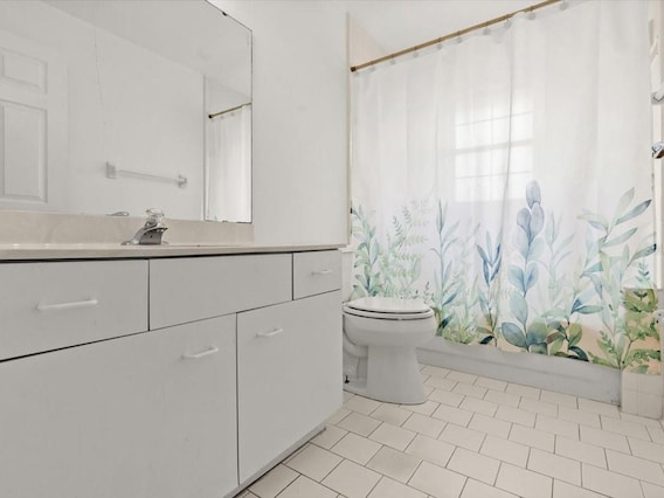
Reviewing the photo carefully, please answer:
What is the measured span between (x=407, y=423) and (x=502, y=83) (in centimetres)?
183

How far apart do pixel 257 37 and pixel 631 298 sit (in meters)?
2.18

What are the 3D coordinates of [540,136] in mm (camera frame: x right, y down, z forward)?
(1085, -587, 1833)

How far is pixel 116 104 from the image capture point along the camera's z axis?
1216mm

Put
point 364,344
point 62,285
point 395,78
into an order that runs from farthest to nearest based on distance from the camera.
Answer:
point 395,78 → point 364,344 → point 62,285

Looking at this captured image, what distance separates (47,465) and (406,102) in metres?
2.32

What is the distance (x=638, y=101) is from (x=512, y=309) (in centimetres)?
113

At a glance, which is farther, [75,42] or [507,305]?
[507,305]

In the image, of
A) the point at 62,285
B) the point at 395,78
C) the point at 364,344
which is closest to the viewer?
the point at 62,285

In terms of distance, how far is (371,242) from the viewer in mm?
2371

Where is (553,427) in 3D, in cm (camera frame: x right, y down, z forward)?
(97, 78, 154)

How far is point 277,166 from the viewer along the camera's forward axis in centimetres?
188

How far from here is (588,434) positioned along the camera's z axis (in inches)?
58.5

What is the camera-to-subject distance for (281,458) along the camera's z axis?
1.29 meters

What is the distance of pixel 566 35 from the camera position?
177cm

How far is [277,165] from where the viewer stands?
188 cm

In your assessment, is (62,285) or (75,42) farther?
(75,42)

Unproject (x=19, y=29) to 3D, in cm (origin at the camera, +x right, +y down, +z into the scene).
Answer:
(-90, -63, 100)

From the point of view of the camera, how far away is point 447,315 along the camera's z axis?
2114 millimetres

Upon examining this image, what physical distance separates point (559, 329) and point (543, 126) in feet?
3.45

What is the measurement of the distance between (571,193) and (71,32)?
218 cm

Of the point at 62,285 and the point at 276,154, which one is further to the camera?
the point at 276,154

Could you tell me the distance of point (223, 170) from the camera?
61.8 inches
